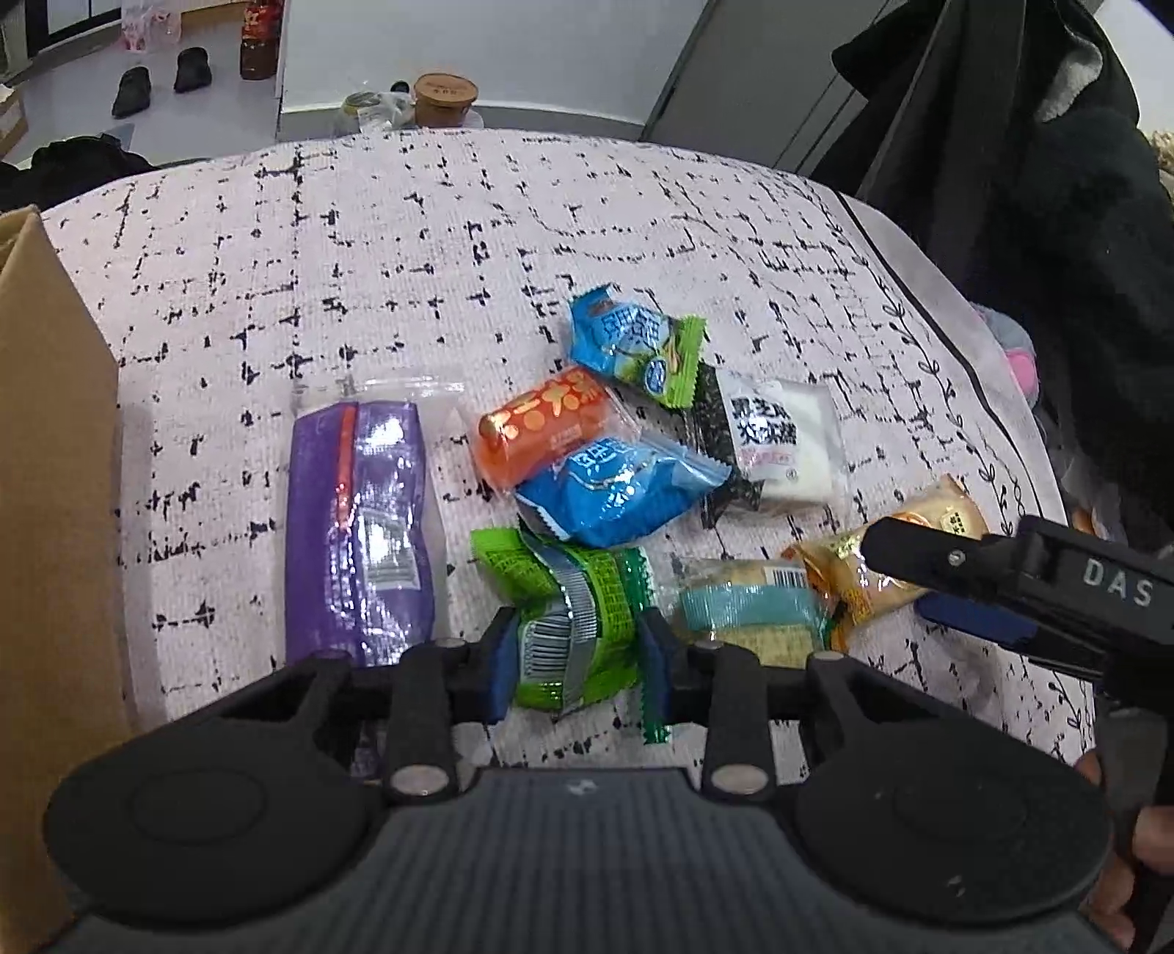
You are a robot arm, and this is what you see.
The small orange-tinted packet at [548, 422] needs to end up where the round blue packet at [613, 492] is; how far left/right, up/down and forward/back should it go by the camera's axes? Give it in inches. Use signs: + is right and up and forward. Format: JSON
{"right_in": 1, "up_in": -1, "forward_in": 0}
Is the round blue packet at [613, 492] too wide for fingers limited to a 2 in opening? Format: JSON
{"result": false}
